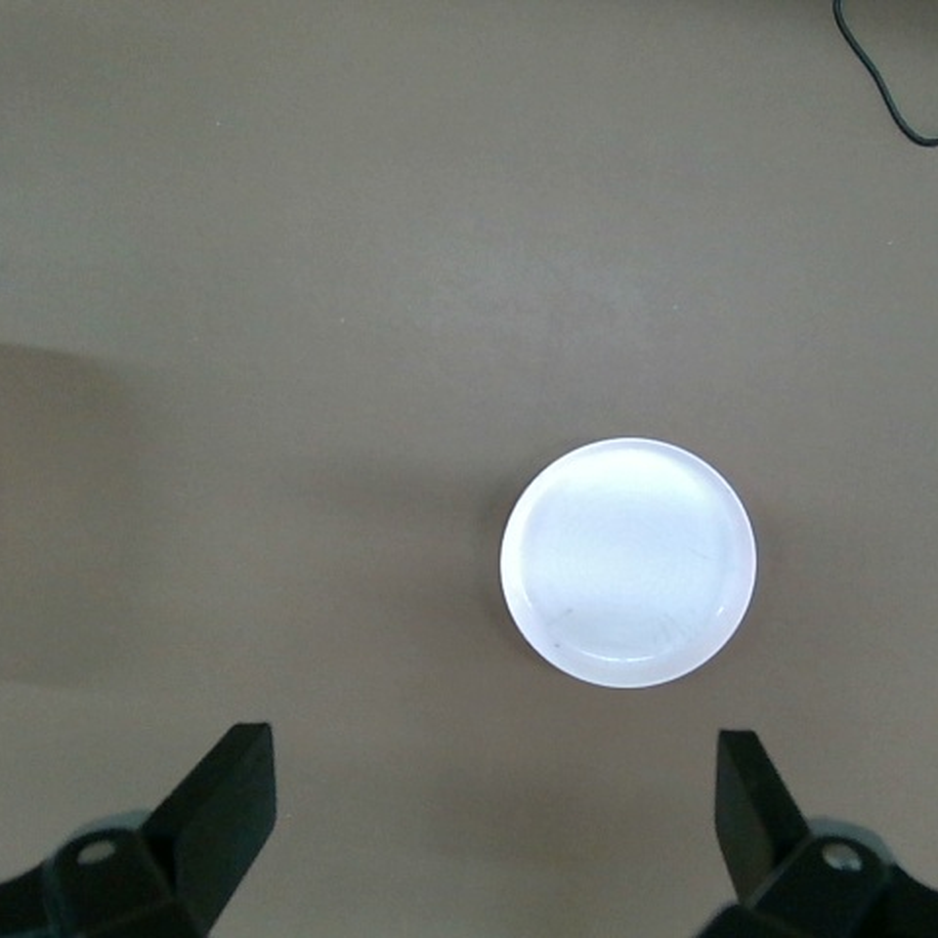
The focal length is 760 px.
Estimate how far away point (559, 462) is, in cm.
54.1
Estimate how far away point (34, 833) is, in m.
0.598
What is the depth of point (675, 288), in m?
0.546
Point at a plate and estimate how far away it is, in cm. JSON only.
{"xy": [628, 557], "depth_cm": 56.4}
